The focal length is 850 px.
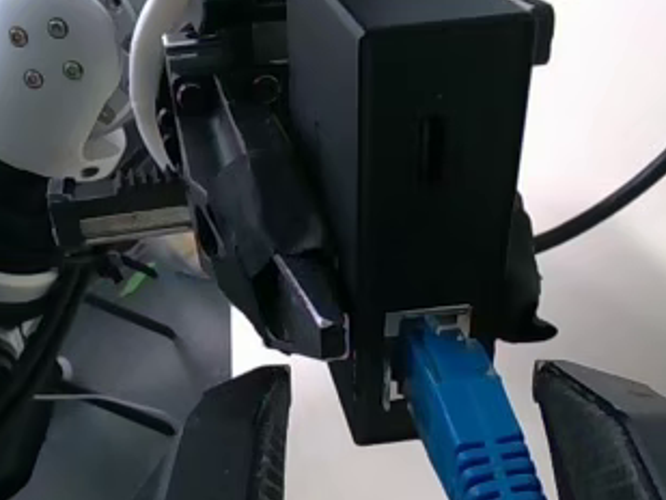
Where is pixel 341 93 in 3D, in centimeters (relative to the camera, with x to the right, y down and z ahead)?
(0.1, -1.9, 10.4)

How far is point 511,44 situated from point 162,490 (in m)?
0.062

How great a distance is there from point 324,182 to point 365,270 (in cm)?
1.6

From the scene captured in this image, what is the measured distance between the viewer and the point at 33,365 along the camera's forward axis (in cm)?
28.7

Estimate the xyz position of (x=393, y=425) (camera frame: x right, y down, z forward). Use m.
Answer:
(0.009, 0.025, 0.121)

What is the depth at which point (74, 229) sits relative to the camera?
0.187 meters

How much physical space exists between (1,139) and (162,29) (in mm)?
99

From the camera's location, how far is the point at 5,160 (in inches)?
9.88

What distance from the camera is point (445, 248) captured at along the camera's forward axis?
0.361ft

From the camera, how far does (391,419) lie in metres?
0.120

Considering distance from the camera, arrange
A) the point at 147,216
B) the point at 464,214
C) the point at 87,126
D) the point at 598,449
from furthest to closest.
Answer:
the point at 87,126
the point at 147,216
the point at 464,214
the point at 598,449

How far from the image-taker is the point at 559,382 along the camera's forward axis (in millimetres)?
96

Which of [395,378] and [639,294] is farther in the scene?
[639,294]

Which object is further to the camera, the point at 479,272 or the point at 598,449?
the point at 479,272

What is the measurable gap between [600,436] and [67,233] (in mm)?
138

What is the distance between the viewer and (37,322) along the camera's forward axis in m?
0.293

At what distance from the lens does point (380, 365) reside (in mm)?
114
